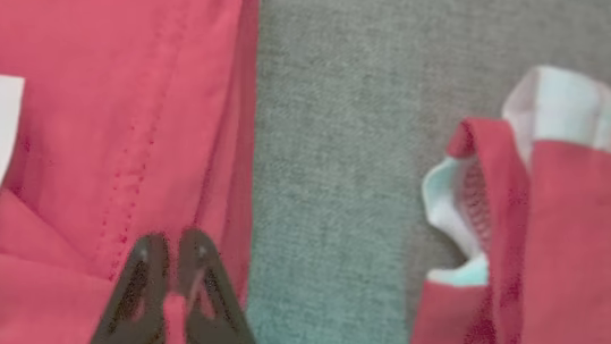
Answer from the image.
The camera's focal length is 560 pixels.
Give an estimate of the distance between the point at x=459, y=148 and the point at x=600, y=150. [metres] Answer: 0.024
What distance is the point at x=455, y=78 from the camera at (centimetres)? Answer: 14.8
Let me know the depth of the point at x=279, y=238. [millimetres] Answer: 126
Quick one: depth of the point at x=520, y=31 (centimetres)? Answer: 15.7
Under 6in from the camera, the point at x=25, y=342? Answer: yes
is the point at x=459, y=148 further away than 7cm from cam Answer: yes
